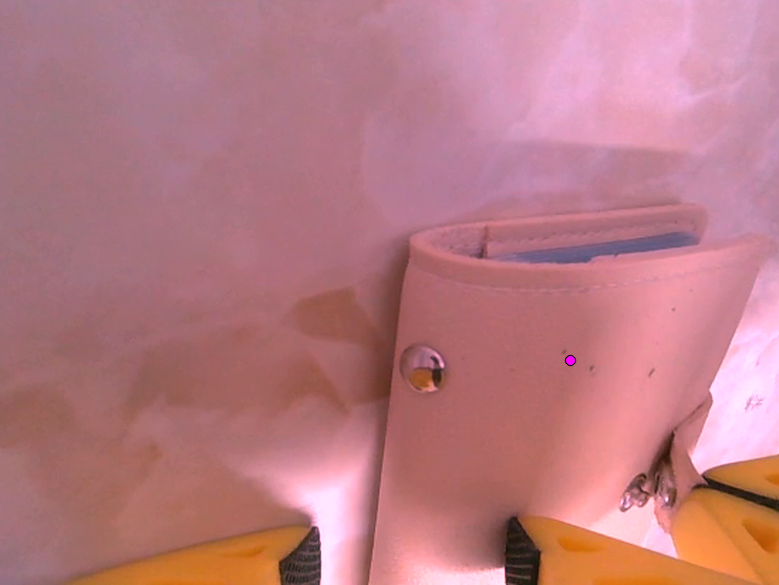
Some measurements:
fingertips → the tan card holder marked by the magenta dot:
4.2 centimetres
